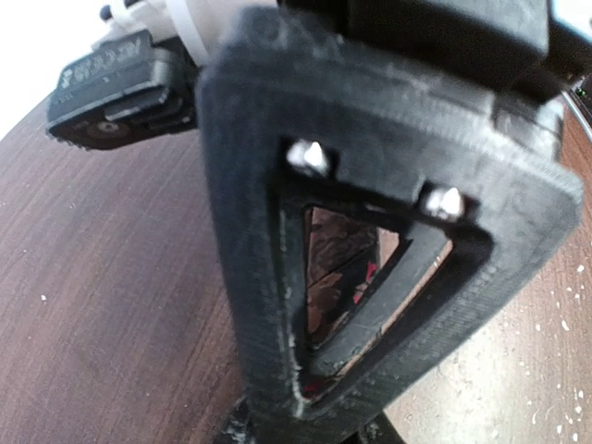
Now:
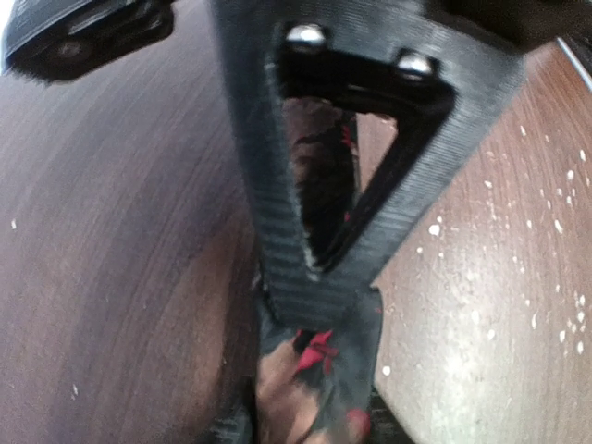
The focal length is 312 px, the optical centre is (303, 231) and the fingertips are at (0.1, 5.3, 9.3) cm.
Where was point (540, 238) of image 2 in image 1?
[547, 340]
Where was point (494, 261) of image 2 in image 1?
[503, 368]
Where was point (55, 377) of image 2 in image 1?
out of view
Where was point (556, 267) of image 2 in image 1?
[559, 367]
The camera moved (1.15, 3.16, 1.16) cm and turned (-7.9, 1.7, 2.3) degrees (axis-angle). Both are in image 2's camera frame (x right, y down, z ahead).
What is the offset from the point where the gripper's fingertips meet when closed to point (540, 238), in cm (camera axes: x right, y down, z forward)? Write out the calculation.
In image 1: (547, 340)
Lens distortion: too large to triangulate
Depth by eye ≈ 12.1 cm
Right of the camera ≈ 11.5 cm
Down from the camera ≈ 0.3 cm
From the fingertips = (right, down, depth) − fingertips = (11.5, 0.3, 12.1) − (0.1, 5.3, 9.3) = (11.4, -5.0, 2.8) cm
Would the fingertips close on that exact spot? no
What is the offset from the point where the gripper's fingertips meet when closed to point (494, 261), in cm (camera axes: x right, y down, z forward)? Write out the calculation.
In image 1: (503, 368)
Lens distortion: too large to triangulate
Depth by eye ≈ 11.7 cm
Right of the camera ≈ 8.2 cm
Down from the camera ≈ 1.3 cm
From the fingertips = (right, down, depth) − fingertips = (8.2, 1.3, 11.7) − (0.1, 5.3, 9.3) = (8.1, -4.0, 2.4) cm
Would the fingertips close on that exact spot? no
